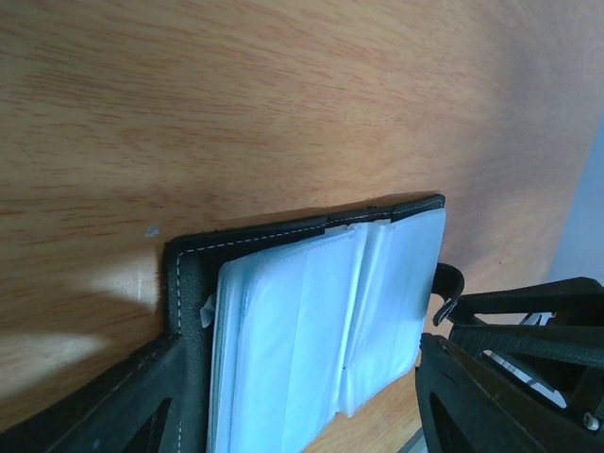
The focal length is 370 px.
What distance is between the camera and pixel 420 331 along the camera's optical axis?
0.206 metres

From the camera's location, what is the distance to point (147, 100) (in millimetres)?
79

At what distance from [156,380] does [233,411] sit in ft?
0.122

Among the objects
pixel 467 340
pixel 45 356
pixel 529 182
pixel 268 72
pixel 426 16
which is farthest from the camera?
pixel 529 182

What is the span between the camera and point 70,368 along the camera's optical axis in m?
0.084

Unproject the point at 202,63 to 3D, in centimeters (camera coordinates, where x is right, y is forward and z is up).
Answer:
(-2.3, 8.6, 3.7)

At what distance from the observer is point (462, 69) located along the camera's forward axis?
0.180 metres

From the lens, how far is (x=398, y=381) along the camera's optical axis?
0.238 meters

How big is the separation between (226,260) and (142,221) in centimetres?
2.5

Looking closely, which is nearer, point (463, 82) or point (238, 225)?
point (238, 225)

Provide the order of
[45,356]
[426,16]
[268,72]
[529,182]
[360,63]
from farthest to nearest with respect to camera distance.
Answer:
[529,182] → [426,16] → [360,63] → [268,72] → [45,356]

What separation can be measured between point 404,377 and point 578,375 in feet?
0.322

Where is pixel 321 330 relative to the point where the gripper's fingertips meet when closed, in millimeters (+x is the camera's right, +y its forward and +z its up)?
(8, 40, -6)

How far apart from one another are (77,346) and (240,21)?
0.086 metres

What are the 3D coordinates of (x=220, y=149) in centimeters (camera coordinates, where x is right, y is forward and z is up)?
(-2.0, 9.6, 1.9)

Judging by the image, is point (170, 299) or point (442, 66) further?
point (442, 66)

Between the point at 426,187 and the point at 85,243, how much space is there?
0.155m

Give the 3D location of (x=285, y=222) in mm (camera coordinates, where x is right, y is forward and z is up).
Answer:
(-4, 119, 0)

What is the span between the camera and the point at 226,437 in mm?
113

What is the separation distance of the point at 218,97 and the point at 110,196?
1.37 inches

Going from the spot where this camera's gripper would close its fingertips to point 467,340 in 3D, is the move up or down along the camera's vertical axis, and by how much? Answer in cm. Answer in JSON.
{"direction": "down", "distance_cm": 2.4}

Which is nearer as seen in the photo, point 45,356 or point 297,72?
point 45,356

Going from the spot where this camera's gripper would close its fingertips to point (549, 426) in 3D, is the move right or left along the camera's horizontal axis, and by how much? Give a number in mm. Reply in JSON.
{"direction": "right", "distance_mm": 37}

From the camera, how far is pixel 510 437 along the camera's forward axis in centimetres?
5.8

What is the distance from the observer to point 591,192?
556mm

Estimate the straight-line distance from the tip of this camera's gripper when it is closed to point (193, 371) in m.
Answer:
0.032

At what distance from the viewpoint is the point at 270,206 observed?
4.49 inches
